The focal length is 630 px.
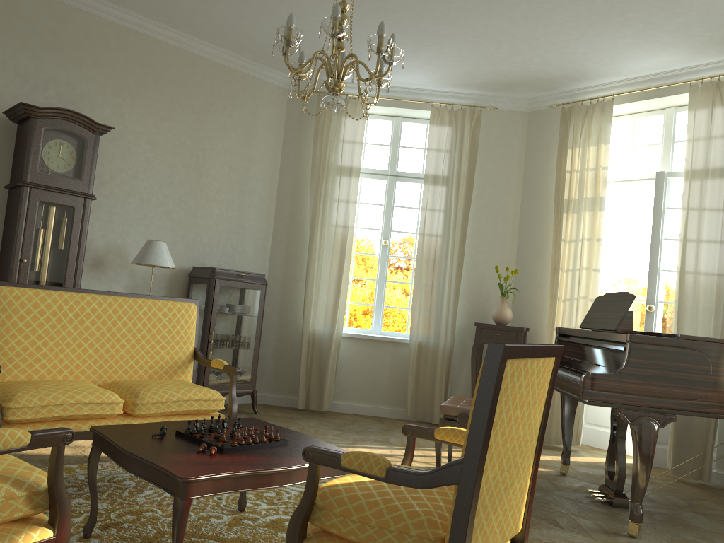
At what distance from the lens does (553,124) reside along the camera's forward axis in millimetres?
6698

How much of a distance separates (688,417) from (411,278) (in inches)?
123

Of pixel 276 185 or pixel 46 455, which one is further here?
pixel 276 185

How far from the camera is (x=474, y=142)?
676 centimetres

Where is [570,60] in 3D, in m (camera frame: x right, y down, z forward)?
(1.91, -1.94, 5.76)

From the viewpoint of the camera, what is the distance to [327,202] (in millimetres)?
6793

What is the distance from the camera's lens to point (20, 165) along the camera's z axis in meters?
4.83

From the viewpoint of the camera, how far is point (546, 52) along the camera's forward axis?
5.65 m

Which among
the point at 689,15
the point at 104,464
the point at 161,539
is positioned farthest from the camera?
the point at 689,15

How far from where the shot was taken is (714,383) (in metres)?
3.58

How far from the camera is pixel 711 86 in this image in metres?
5.41

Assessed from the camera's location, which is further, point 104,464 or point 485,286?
point 485,286

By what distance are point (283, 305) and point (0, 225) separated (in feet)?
9.31

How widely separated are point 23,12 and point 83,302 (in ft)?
9.74

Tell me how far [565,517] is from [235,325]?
342cm

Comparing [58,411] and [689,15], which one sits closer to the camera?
[58,411]

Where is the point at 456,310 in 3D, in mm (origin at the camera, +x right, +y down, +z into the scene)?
(1003, 417, 6666)

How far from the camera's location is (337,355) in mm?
6678

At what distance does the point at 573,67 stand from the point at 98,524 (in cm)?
537

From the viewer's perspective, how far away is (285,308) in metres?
6.88

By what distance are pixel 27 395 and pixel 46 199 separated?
2.31 m

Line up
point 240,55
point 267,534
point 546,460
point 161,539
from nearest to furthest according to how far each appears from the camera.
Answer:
point 161,539 → point 267,534 → point 546,460 → point 240,55

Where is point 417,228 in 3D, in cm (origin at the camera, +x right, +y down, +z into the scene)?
(64, -50, 720)
